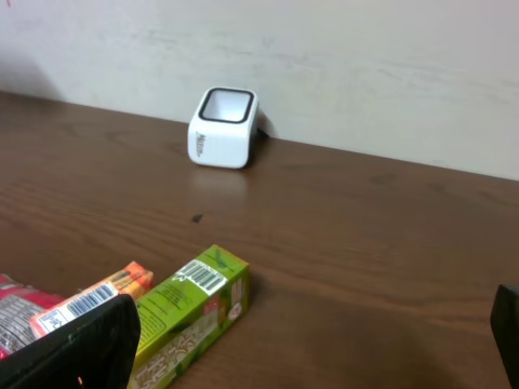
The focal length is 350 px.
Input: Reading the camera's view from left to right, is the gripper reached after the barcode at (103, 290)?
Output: yes
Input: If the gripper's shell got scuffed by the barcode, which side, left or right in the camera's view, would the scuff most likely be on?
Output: left
